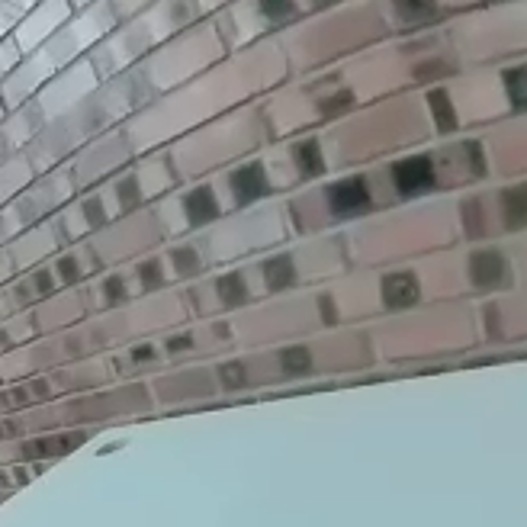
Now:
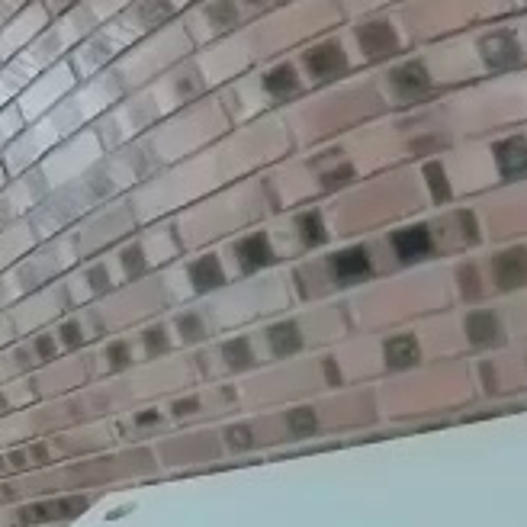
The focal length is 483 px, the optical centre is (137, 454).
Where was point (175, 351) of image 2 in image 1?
[169, 286]
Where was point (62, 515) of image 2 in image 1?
[61, 450]
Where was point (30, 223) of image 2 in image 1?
[28, 156]
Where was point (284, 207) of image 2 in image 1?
[280, 135]
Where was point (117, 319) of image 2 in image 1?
[113, 253]
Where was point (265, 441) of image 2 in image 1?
[258, 380]
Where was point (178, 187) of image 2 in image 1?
[172, 116]
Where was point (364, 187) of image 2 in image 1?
[364, 115]
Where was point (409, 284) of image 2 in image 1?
[410, 218]
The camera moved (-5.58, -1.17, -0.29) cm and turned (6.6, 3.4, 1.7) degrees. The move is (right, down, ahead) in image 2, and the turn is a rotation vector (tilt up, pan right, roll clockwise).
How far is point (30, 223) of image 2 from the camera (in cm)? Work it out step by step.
Same point in image 1: (28, 156)
Lens distortion: too large to triangulate
Depth by eye ≈ 74.7 cm
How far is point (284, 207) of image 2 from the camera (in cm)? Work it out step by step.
Same point in image 1: (280, 135)
Lens distortion: too large to triangulate
Depth by eye ≈ 55.6 cm
